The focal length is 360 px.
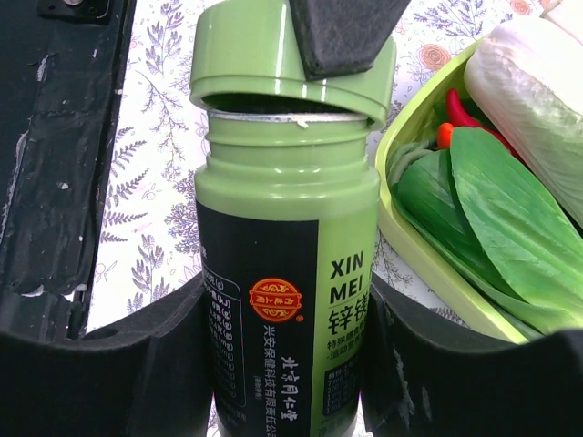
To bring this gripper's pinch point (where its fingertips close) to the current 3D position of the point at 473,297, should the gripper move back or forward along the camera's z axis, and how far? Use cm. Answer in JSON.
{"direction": "forward", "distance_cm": 8.0}

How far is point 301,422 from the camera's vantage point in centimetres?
9.8

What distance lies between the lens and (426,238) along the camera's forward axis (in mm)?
233

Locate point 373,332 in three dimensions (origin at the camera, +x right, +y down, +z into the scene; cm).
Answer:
(2.3, 3.1, 10.0)

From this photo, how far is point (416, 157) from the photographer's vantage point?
0.289 metres

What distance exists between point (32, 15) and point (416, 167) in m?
0.415

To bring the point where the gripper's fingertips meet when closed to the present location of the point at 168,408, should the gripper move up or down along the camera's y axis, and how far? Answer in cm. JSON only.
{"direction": "down", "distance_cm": 2.1}

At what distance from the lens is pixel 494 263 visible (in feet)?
0.662

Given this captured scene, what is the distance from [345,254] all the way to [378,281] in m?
0.035

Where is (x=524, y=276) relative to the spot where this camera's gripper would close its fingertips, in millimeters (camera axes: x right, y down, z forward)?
(133, 11, 52)

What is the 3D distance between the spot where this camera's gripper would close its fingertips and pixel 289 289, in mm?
64

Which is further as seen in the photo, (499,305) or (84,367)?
(499,305)

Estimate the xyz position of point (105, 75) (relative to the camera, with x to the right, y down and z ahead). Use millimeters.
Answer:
(-186, -147, 353)

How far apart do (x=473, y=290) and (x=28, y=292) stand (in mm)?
329

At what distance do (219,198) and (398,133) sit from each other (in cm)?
21.9

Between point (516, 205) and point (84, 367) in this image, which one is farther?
point (516, 205)

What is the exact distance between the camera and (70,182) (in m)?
0.313

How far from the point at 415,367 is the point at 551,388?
0.032 meters

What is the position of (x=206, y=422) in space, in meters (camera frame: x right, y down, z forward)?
(-0.027, 0.062, 0.110)

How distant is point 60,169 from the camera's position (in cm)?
31.6

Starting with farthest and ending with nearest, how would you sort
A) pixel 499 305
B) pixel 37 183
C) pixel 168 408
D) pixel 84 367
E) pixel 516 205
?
pixel 37 183 → pixel 499 305 → pixel 516 205 → pixel 168 408 → pixel 84 367

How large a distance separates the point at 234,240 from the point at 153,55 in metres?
0.355

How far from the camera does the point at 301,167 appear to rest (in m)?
0.080

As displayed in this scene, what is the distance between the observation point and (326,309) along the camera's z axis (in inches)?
3.50

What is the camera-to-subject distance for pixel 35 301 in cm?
27.8

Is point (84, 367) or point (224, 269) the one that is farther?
point (224, 269)

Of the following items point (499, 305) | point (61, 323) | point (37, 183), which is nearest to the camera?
point (499, 305)
